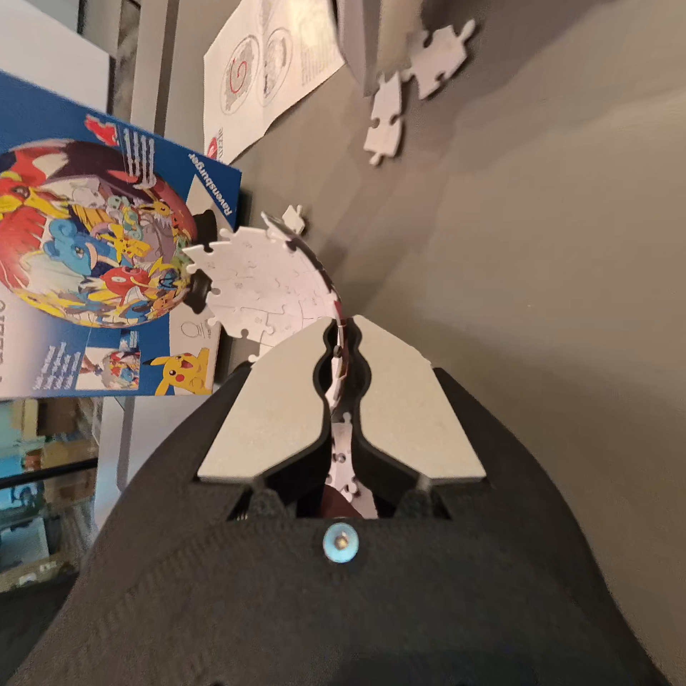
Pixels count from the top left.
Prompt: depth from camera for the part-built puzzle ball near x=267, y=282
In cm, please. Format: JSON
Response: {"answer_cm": 17.9}

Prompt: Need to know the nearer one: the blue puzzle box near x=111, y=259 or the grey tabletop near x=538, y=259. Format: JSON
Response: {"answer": "grey tabletop"}

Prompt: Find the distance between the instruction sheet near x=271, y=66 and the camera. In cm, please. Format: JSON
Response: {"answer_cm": 22.7}

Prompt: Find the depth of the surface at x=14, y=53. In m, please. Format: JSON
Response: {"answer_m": 2.823}

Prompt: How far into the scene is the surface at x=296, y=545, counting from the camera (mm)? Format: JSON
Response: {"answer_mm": 49}

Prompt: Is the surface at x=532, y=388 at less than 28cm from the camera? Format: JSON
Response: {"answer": true}

